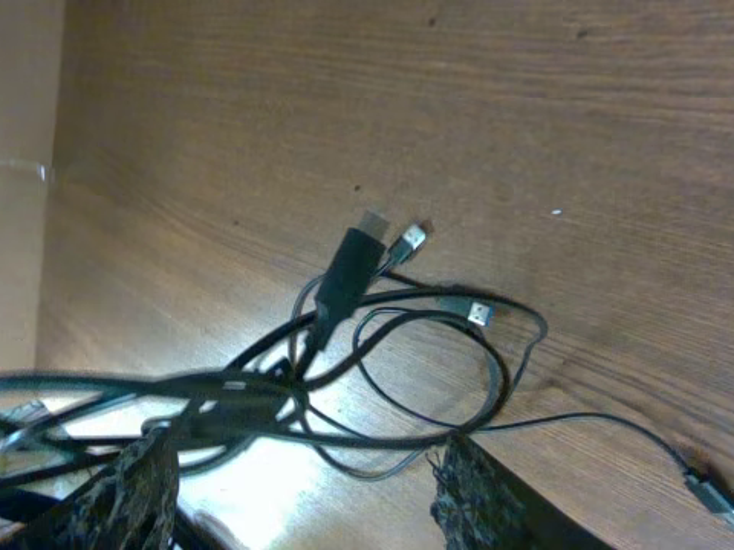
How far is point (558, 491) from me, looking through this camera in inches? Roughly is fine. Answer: 13
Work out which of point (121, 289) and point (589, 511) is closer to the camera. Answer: point (589, 511)
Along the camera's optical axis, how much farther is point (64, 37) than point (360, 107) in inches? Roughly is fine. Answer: 11
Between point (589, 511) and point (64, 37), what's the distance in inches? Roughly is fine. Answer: 33
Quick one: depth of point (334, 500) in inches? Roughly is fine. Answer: 17
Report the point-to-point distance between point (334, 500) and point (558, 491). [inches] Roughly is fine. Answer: 7
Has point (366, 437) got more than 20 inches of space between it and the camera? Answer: No
